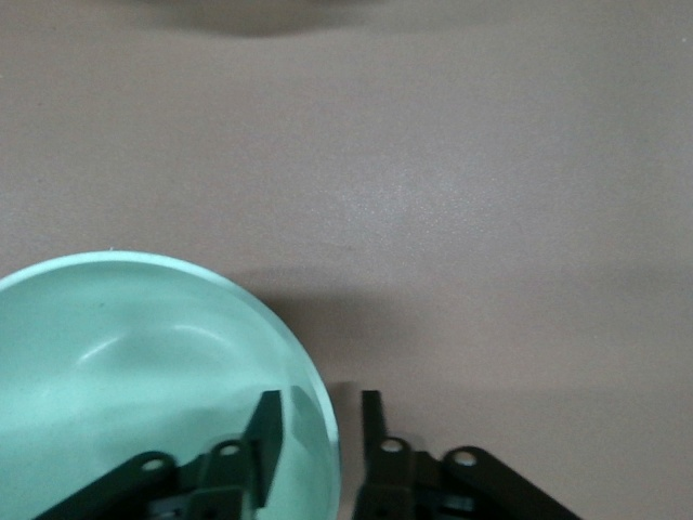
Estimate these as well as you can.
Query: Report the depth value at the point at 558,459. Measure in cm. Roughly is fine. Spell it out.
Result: Seventeen centimetres.
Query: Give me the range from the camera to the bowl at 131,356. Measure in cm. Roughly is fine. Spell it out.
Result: Fifteen centimetres.
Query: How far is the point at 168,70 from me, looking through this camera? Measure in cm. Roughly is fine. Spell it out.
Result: Seventeen centimetres.
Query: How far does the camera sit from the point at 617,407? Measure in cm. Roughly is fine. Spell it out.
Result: Seventeen centimetres.
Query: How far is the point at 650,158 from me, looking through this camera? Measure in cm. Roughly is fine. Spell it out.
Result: Eighteen centimetres.
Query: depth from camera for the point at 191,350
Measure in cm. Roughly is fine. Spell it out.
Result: Sixteen centimetres.
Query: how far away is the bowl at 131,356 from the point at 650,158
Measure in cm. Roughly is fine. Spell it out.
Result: Twenty-three centimetres.
